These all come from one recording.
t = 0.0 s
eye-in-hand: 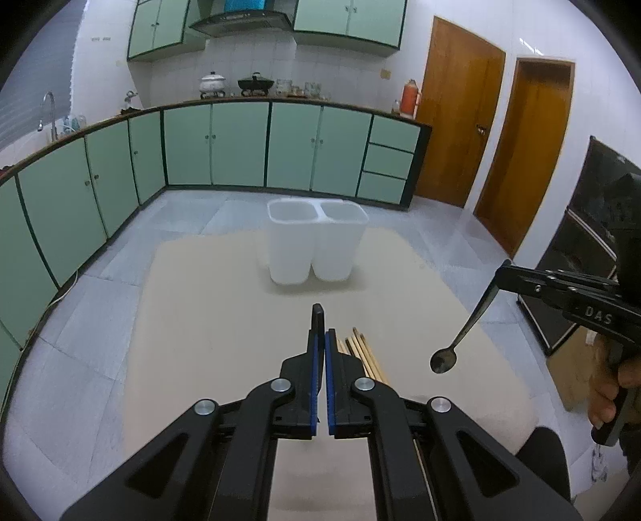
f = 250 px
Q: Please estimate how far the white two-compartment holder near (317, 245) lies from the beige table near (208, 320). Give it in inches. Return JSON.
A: {"estimate_in": 7.7}
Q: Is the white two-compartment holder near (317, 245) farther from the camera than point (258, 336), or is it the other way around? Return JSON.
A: {"estimate": "white two-compartment holder near (317, 245)"}
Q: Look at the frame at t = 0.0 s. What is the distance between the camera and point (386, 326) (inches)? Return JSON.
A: {"estimate_in": 14.3}
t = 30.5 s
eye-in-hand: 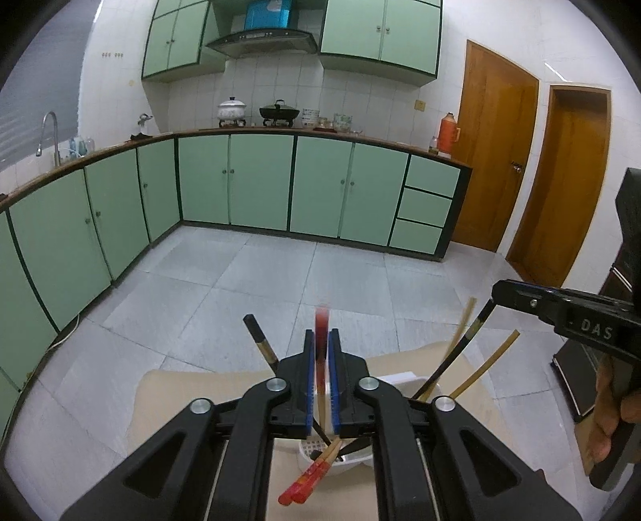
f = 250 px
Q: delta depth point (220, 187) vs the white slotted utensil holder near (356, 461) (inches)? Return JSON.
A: {"estimate_in": 57.8}
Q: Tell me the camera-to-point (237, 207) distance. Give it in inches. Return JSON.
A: {"estimate_in": 67.5}
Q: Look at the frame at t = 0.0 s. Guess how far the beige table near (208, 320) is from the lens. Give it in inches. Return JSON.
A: {"estimate_in": 12.7}
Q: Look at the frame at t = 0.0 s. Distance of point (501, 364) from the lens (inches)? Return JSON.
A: {"estimate_in": 12.6}
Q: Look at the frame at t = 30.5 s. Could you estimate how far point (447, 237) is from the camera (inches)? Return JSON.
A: {"estimate_in": 64.7}
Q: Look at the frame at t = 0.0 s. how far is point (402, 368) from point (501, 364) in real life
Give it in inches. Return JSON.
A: {"estimate_in": 8.1}
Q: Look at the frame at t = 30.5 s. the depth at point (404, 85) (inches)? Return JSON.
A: {"estimate_in": 58.5}
